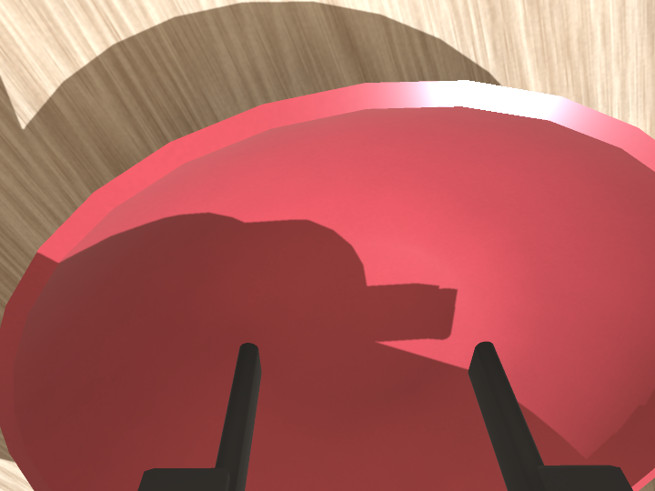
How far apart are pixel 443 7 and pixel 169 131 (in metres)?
0.057

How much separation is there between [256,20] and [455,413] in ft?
0.383

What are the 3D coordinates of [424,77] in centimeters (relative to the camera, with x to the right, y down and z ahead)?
(1.9, -3.3, 8.5)

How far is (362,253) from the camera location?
0.332 feet

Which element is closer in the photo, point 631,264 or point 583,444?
point 631,264

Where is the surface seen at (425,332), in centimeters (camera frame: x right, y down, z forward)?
(2.6, 2.3, 11.6)

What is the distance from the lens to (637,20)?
0.083m

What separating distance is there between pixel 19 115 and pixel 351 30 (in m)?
0.065

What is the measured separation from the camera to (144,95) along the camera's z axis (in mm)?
83

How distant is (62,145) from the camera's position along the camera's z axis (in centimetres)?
8.7

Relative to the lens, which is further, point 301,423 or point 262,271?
point 301,423

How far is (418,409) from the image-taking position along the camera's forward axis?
0.435ft

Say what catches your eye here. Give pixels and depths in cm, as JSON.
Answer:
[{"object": "bowl", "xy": [347, 296], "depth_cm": 10.8}]

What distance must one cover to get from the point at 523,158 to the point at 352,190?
0.032 m

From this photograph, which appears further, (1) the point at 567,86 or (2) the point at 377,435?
(2) the point at 377,435

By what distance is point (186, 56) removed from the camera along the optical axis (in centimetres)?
8.0

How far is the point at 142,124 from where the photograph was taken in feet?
0.281

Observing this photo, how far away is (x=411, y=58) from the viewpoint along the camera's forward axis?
8.3 centimetres
